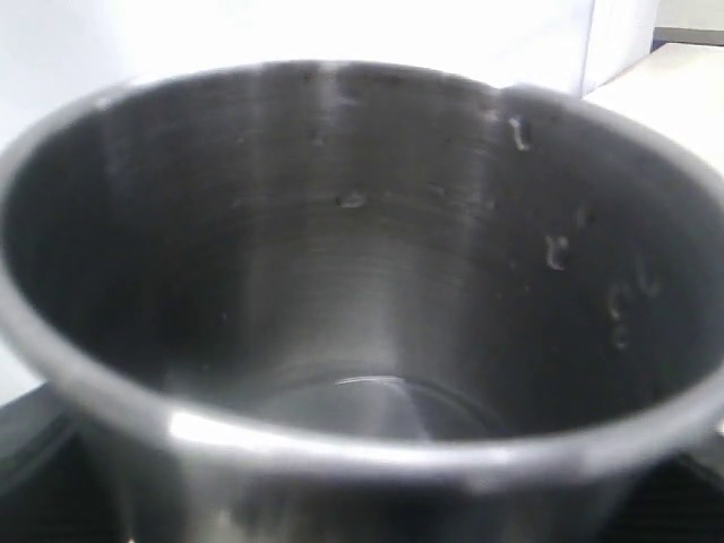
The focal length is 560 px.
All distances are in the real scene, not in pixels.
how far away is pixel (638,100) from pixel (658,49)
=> The actual distance between pixel (658,49) and pixel (638,100) is close to 20.4 cm.
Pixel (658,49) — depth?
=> Pixel (658,49) sits 82.6 cm from the camera.
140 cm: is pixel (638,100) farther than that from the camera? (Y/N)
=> N
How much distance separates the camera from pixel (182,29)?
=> Pixel (182,29) sits 35.7 cm from the camera.
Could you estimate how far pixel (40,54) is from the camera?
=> The camera sees pixel (40,54) at a depth of 30.9 cm.
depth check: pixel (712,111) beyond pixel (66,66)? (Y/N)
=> Y
